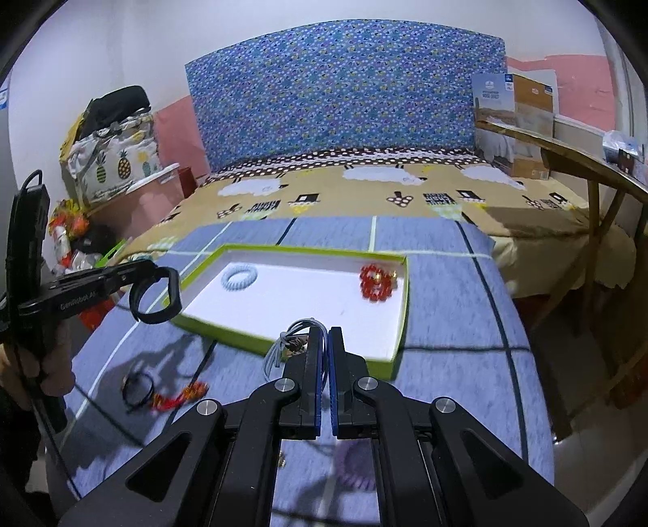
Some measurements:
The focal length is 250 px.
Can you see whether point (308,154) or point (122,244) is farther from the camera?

point (308,154)

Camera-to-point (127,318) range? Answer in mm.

298

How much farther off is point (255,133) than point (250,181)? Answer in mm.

198

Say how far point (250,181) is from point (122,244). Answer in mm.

711

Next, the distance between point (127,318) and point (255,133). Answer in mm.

1343

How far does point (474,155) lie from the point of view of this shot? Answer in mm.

1130

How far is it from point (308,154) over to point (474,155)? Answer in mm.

973

